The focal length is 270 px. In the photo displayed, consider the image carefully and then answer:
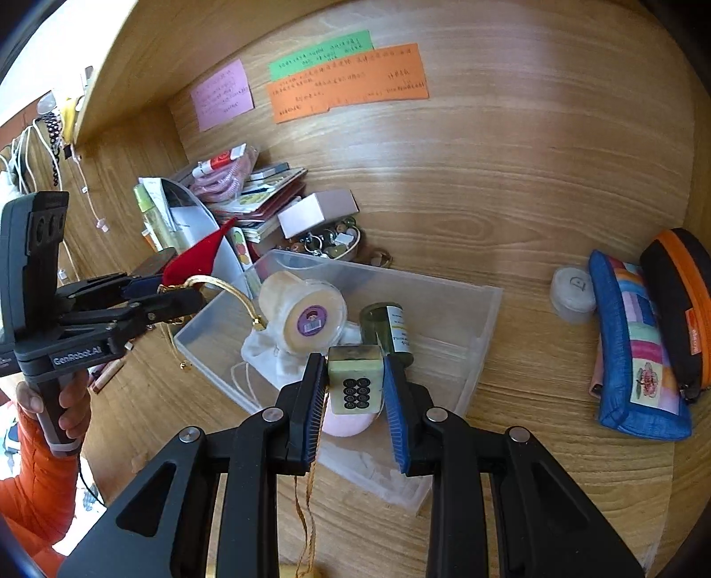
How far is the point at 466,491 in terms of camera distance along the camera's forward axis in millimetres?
46

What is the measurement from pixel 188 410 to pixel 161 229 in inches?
11.21

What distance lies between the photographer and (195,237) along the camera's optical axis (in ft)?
1.21

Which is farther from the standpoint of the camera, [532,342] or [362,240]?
[362,240]

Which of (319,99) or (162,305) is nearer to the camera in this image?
(162,305)

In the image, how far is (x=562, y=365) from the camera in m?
0.20

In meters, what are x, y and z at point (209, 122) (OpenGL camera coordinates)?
(-0.243, 0.296, -0.356)

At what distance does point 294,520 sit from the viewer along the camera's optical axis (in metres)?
0.16

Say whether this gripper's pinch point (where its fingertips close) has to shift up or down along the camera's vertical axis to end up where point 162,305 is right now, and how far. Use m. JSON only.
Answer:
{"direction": "up", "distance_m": 0.030}

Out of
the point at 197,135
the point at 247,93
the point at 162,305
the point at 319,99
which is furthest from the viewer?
the point at 197,135

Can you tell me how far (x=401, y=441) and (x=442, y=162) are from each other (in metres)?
0.28

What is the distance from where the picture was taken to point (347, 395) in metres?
0.12

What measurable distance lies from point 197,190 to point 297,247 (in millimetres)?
180

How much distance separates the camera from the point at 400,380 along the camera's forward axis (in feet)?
0.32

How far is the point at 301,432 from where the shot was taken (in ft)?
0.23

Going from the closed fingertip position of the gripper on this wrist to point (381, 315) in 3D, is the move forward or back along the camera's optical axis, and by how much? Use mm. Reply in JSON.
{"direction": "forward", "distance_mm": 102}

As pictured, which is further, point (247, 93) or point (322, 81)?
point (247, 93)

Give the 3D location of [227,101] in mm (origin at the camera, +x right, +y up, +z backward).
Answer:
(-191, 300, -315)

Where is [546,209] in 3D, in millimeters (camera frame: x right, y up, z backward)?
(210, 92, -231)

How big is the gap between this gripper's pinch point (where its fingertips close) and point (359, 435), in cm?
11.0

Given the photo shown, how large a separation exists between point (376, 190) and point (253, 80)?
9.53 inches

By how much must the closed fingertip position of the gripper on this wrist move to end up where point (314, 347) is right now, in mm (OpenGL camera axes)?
(-33, -8, -102)

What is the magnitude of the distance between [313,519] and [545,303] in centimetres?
31.4

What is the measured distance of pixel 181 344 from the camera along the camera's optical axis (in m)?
0.24

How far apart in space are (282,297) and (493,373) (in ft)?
0.65

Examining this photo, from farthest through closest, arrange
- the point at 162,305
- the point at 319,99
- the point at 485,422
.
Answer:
the point at 319,99 > the point at 485,422 > the point at 162,305

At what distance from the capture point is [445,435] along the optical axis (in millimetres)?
66
